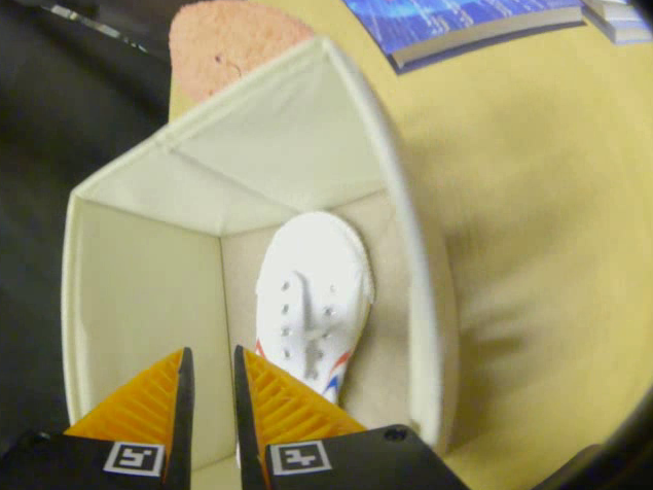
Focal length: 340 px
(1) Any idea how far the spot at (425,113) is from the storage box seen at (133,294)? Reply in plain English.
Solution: Looks like 11.0 inches.
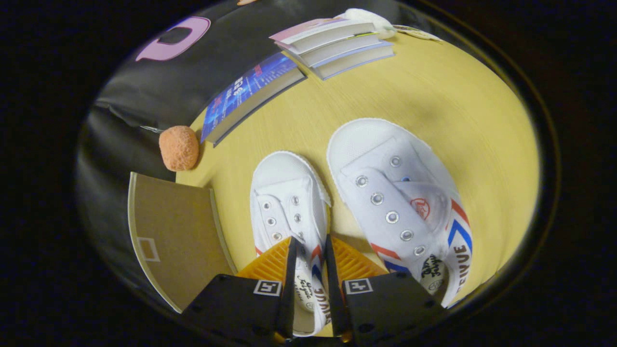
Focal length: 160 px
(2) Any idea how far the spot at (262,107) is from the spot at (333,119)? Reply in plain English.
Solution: Looks like 6.3 inches.
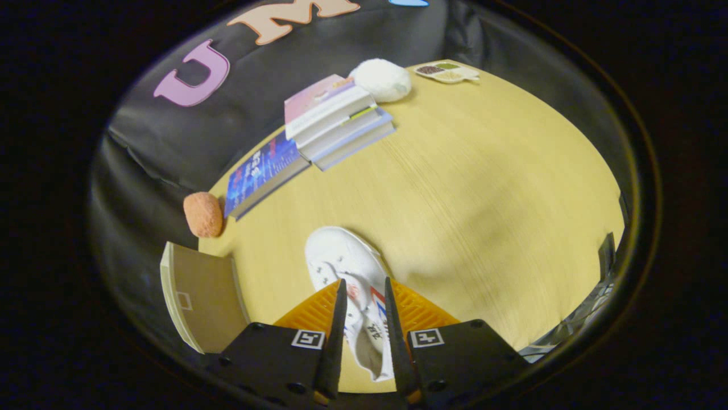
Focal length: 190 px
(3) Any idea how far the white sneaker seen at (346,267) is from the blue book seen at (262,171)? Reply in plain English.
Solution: Looks like 12.7 inches.
